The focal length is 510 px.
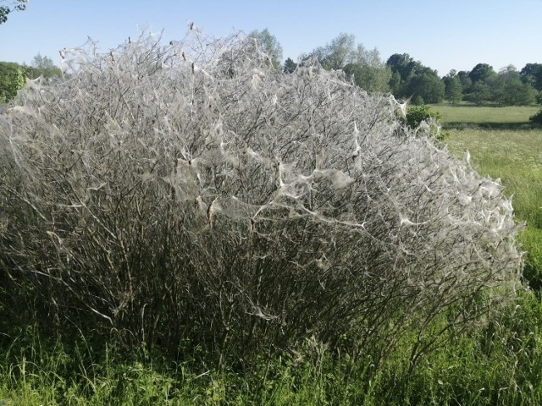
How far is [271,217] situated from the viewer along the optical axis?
283 centimetres

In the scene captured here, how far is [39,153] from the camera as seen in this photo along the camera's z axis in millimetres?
2998

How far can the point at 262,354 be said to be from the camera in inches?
134

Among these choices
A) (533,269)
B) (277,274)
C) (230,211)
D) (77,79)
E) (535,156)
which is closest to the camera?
(230,211)

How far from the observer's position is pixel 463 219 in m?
3.23

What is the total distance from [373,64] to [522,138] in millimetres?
27673

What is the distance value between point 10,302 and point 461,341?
3517 millimetres

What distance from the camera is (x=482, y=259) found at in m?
3.14

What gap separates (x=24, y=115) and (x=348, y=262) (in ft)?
7.62

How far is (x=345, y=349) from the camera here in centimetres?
360

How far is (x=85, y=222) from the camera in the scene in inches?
120

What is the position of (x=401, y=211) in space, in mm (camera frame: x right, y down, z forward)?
(791, 49, 3070)

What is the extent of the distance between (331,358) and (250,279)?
0.90 metres

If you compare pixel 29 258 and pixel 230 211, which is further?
pixel 29 258

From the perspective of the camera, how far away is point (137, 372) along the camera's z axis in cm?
325

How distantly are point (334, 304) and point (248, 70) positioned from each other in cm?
182

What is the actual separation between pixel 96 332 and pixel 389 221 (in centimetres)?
225

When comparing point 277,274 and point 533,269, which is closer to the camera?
point 277,274

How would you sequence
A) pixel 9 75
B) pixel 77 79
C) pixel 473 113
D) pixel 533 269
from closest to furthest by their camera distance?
1. pixel 77 79
2. pixel 533 269
3. pixel 9 75
4. pixel 473 113

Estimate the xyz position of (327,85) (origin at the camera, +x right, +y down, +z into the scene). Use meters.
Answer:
(0.42, -0.88, 3.77)

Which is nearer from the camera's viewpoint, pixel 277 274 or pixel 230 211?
pixel 230 211

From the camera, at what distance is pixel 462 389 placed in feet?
10.9

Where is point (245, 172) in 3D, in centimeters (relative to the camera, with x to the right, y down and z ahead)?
(-15, -18, 288)
